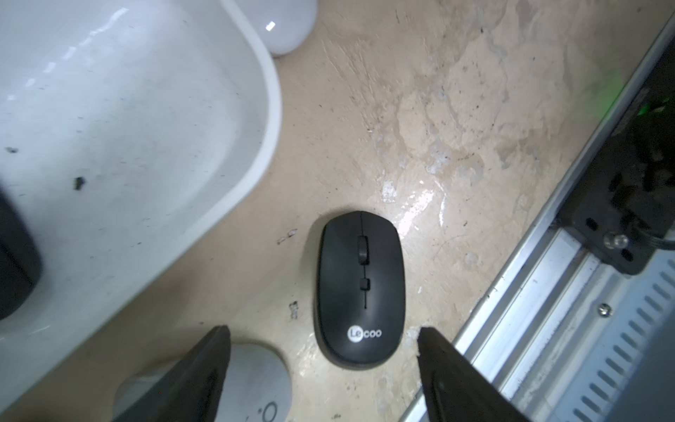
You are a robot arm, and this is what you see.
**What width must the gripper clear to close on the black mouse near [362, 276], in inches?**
2.1

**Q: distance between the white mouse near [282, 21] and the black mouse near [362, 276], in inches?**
5.5

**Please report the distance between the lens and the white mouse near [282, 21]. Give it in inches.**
5.0

